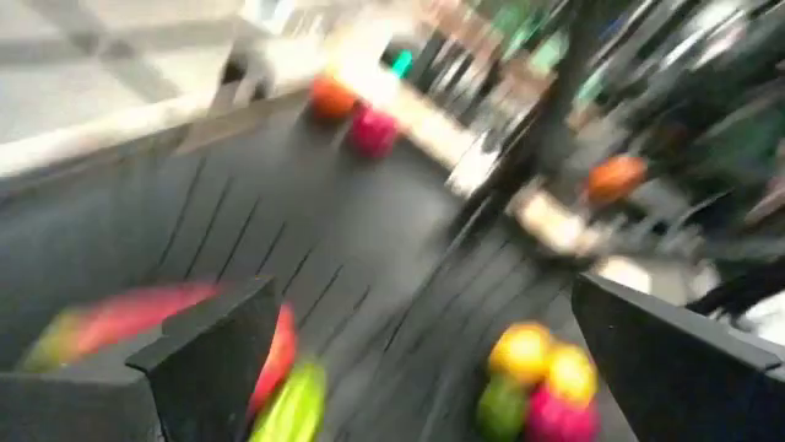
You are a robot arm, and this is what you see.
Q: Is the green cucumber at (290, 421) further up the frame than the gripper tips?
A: No.
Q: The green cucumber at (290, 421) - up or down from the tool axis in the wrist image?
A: Down.
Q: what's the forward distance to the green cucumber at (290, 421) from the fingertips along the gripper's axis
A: About 123 mm.
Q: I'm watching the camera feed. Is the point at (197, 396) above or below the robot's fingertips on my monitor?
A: Below.
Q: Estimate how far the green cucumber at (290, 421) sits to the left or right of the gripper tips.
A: Left by 87 mm.
